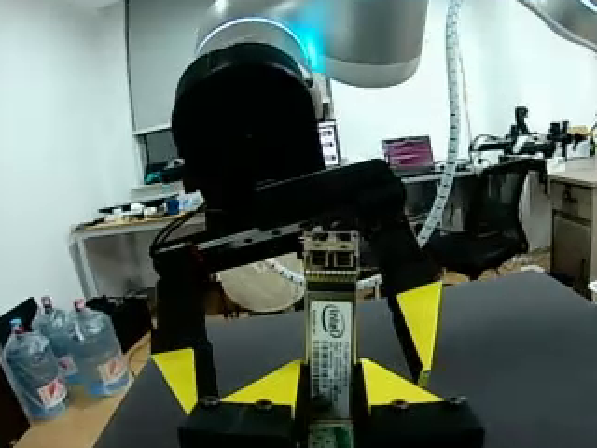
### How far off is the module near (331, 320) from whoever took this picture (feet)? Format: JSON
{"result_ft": 0.3}

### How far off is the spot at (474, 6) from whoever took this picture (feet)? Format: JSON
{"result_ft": 8.5}

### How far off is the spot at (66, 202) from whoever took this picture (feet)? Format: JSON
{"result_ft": 8.0}

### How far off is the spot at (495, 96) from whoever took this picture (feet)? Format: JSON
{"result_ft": 8.9}

